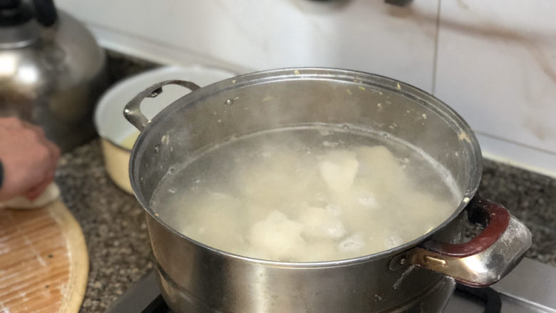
Question: Measure how much further back the pot rim at [317, 75] is relative to the pot's red handle at [480, 249].
A. 37 cm
B. 26 cm
C. 12 cm
D. 18 cm
Answer: D. 18 cm

Question: Measure how much further back the spot at pixel [532, 40] is relative to the spot at pixel [283, 248].
A. 12 cm
B. 20 cm
Answer: A. 12 cm

Question: Measure the pot's red handle at [480, 249] to the pot rim at [317, 75], straight line.
A. 25 cm
B. 36 cm
C. 72 cm
D. 51 cm
Answer: A. 25 cm

Question: Quick one: depth of the spot at pixel [512, 167]?
A. 98 cm
B. 59 cm
C. 36 cm
D. 161 cm
Answer: A. 98 cm

Question: From the camera, how far is the spot at pixel [440, 33]?
A. 95 cm
B. 201 cm
Answer: A. 95 cm

Question: Say how far the spot at pixel [532, 40] is from the spot at pixel [283, 248].
A. 7 cm
B. 32 cm
C. 15 cm
Answer: B. 32 cm

